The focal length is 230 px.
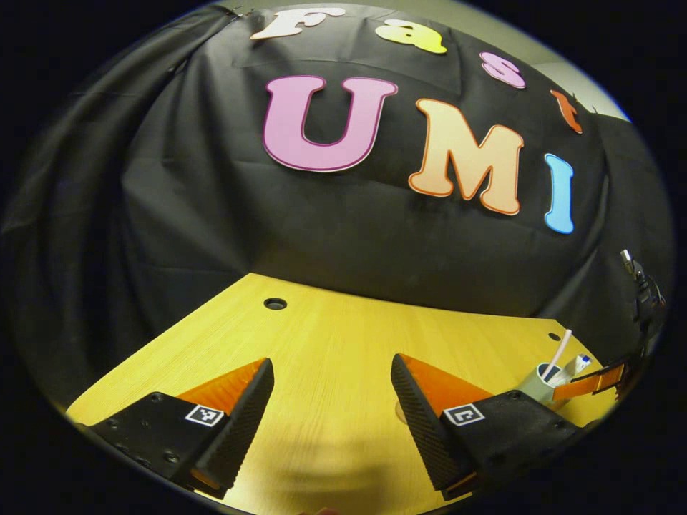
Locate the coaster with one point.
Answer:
(401, 413)

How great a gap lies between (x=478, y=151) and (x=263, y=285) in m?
0.66

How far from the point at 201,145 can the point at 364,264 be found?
54.8 cm

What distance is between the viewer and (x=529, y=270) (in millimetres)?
507

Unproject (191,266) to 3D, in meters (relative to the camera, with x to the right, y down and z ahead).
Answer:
(-0.415, 0.025, 0.526)

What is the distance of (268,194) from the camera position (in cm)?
49.8

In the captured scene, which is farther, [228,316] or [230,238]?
[230,238]

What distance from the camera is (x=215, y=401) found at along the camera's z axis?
74 millimetres

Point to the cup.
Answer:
(539, 385)

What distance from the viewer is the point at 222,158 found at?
1.504ft

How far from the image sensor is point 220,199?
1.628ft

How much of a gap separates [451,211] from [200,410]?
564mm

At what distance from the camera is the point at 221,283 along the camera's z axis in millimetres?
548

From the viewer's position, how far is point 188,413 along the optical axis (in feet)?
0.18

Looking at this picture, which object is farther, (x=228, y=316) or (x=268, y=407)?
(x=228, y=316)

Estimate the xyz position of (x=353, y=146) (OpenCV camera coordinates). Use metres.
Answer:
(0.024, -0.274, 0.442)

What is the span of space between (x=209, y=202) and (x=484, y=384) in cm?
74.1

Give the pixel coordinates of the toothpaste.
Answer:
(572,369)

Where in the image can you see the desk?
[335, 336]

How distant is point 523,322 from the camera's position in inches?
20.54

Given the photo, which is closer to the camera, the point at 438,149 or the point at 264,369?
the point at 264,369
